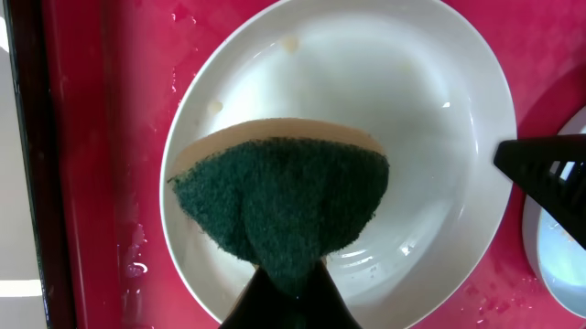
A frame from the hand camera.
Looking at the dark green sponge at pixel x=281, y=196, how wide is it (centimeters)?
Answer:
About 3.8 cm.
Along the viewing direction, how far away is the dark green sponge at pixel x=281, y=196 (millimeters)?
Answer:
Estimated at 70 mm.
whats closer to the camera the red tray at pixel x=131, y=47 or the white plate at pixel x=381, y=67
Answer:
The nearer one is the red tray.
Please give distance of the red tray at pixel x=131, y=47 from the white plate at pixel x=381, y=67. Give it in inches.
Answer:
My estimate is 4.5 in.
